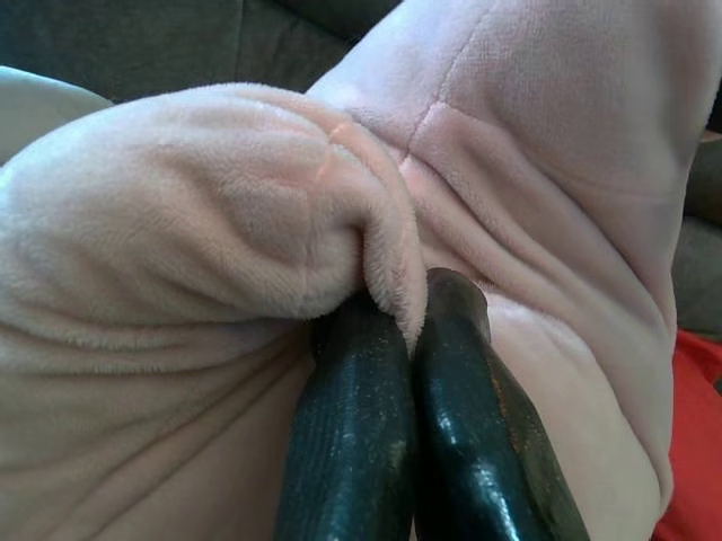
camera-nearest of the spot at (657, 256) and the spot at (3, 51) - The spot at (657, 256).
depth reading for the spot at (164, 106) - 2.6in.
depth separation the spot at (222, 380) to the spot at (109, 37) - 13.8in.
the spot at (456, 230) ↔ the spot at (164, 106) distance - 2.8in.
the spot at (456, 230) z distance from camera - 4.4in.
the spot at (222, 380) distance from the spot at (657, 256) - 4.8in.
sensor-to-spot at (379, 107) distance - 4.5in.
